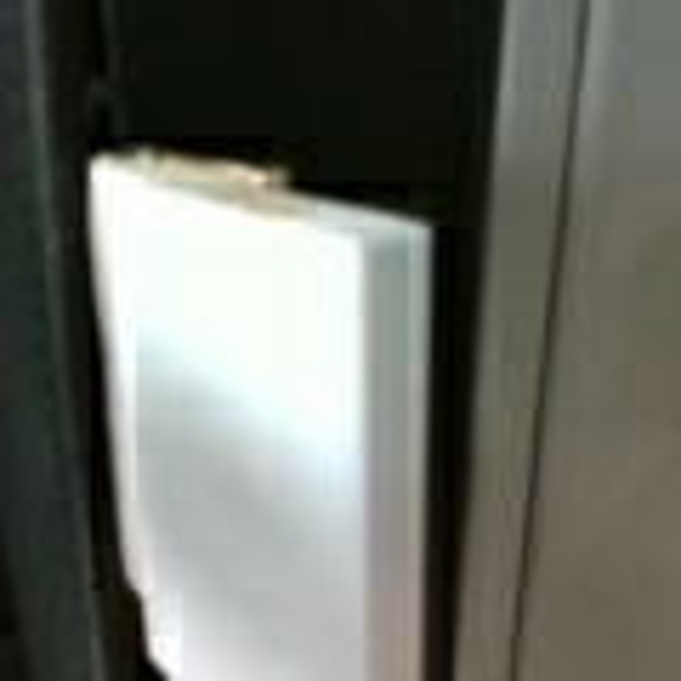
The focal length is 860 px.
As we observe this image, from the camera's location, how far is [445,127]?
0.087 meters

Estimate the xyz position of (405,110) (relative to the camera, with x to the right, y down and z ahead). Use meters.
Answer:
(0.004, -0.025, 0.085)

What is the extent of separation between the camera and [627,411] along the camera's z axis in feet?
0.369

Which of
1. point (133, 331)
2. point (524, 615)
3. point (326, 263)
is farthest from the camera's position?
point (524, 615)

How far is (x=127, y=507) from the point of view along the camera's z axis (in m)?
0.083

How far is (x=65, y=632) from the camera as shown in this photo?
11.2 cm

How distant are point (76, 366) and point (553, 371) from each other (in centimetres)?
5.6

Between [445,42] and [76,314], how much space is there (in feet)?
0.144

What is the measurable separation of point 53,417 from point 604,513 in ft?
0.238

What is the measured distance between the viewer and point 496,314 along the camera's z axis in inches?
3.90

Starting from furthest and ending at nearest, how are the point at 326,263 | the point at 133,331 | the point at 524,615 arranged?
the point at 524,615 → the point at 133,331 → the point at 326,263

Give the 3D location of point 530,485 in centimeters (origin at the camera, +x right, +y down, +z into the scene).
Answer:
(2.1, 1.5, 11.0)

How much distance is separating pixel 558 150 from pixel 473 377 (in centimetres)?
2.7

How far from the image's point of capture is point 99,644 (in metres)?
0.092

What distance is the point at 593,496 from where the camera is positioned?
0.115 meters

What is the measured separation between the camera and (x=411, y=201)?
89 mm

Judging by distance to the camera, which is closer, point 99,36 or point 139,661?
point 99,36

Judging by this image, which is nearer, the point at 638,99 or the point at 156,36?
the point at 156,36

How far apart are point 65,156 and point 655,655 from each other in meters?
0.110

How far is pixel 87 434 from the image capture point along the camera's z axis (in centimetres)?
8.2

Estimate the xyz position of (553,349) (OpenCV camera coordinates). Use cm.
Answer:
(2.2, -0.2, 10.4)

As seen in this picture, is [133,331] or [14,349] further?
[14,349]
